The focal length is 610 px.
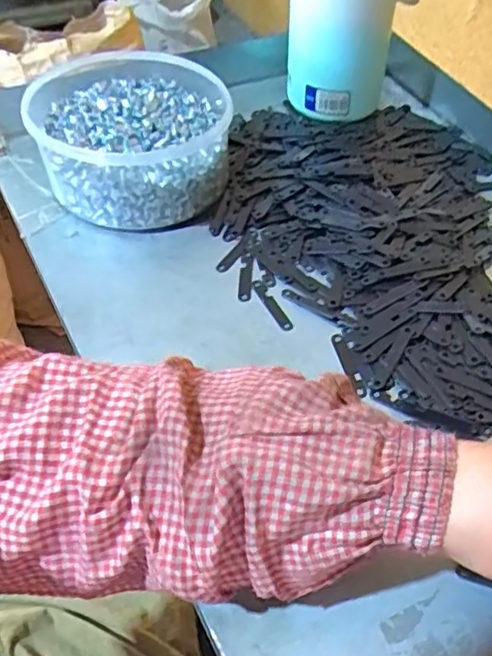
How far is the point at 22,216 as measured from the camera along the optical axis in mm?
497

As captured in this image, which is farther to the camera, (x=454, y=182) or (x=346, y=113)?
(x=346, y=113)

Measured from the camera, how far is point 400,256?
437mm

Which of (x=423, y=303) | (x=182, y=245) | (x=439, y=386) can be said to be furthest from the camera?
(x=182, y=245)

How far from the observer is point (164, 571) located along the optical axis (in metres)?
0.252

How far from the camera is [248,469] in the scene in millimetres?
231

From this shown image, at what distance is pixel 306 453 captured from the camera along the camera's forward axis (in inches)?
9.44

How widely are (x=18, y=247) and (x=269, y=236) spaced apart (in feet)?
4.047

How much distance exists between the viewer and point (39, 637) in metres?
0.467

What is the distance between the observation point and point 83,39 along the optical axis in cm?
120.2

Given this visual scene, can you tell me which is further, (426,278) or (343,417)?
(426,278)

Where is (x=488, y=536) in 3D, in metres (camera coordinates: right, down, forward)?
(0.096, 0.083, 0.227)

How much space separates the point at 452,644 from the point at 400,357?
17.3 centimetres

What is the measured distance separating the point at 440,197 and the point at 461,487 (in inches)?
12.79

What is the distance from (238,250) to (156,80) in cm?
17.2

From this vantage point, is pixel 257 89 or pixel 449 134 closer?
pixel 449 134

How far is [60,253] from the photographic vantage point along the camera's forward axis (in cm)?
47.1

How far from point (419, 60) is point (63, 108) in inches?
14.23

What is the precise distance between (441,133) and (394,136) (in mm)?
49

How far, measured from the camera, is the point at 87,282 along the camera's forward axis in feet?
1.482

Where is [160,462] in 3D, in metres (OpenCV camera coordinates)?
(-0.036, 0.058, 0.260)

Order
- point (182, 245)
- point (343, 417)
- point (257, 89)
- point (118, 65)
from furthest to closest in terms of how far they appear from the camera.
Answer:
point (257, 89)
point (118, 65)
point (182, 245)
point (343, 417)

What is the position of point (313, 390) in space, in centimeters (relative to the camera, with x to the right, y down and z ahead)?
(3.0, 2.7, 26.0)
